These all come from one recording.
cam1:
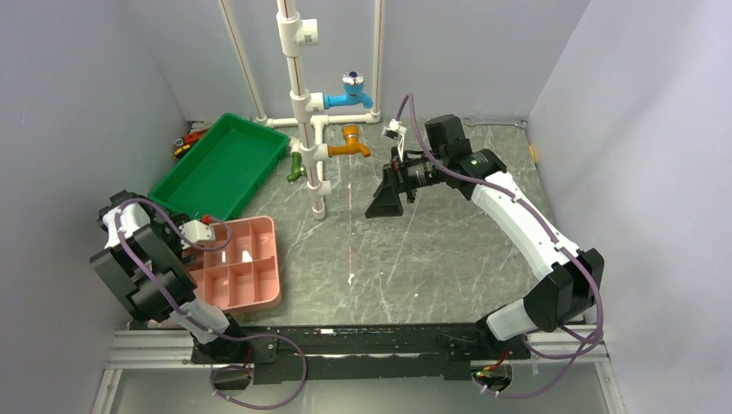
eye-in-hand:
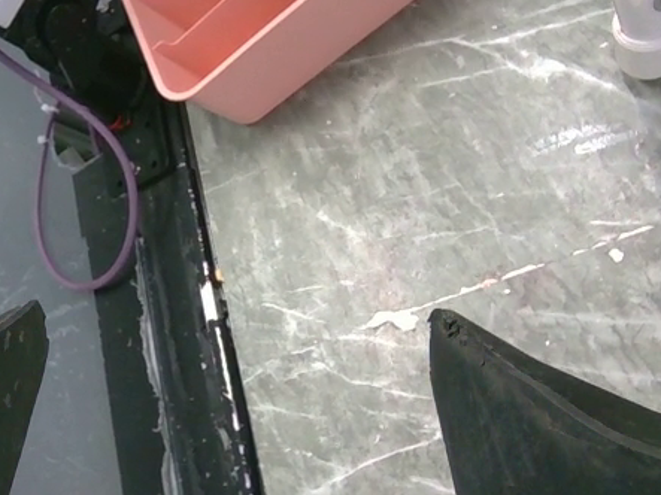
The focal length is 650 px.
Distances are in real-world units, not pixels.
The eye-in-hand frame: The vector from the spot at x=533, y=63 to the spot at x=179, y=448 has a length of 14.1 inches.
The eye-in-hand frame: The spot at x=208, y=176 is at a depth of 20.3 inches.
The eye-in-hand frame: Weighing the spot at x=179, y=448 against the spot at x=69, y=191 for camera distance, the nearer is the spot at x=179, y=448.
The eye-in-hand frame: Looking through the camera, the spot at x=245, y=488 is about 17.6 inches away.
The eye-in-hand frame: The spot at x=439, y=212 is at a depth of 16.7 inches.
